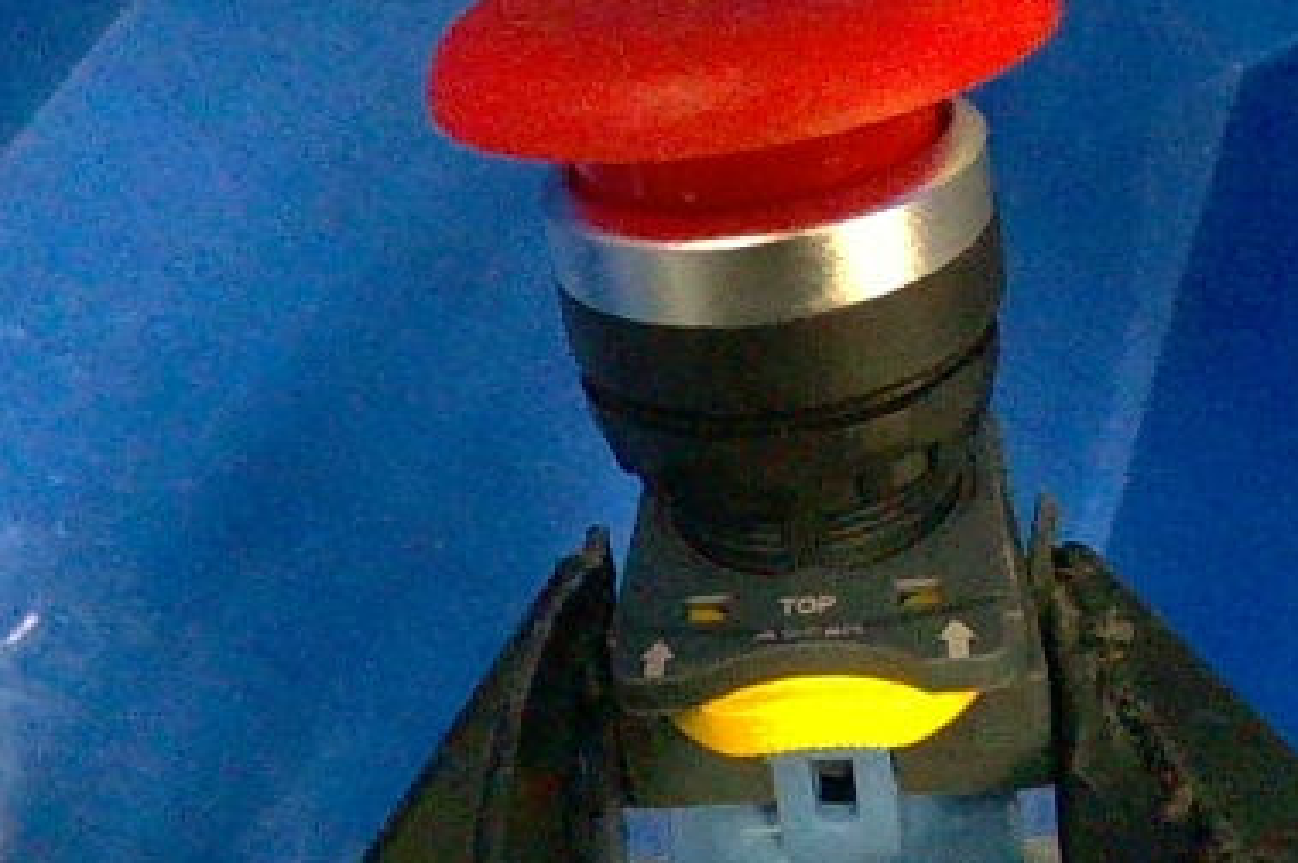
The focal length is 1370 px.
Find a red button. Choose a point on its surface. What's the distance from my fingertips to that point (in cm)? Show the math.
Where the fingertips would meet: at (820, 597), depth ≈ 10.0 cm
Red button: at (768, 190), depth ≈ 7.9 cm
Ahead = object depth - fingertip depth = 7.9 - 10.0 = -2.1 cm
Right of the fingertips ≈ -0.5 cm
Down from the fingertips ≈ -2.8 cm
Straight-line distance = √(ahead² + right² + down²) = √((-2.1)² + (-0.5)² + (-2.8)²) = 3.5 cm
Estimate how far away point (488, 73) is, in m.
0.081
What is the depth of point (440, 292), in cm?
34.5
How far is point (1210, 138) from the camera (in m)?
0.494
